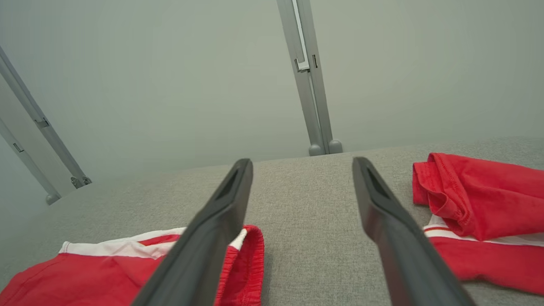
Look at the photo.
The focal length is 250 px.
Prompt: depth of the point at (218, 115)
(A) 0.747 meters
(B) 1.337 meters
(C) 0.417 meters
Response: (A) 0.747 meters

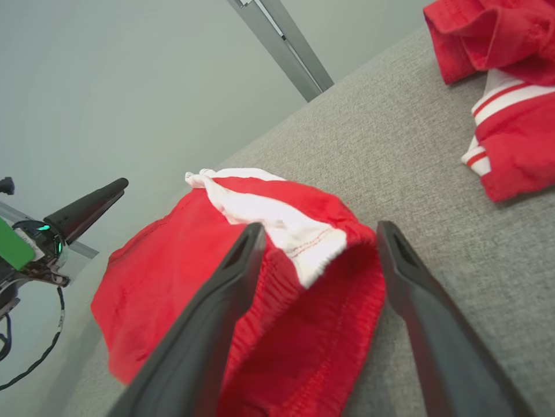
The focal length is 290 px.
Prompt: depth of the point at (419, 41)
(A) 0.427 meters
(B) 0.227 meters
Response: (B) 0.227 meters

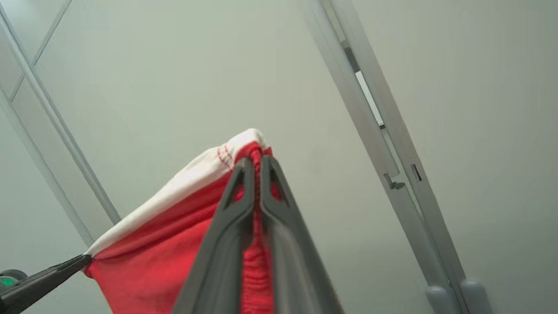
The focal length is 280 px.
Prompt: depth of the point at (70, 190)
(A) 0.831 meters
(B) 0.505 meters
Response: (A) 0.831 meters

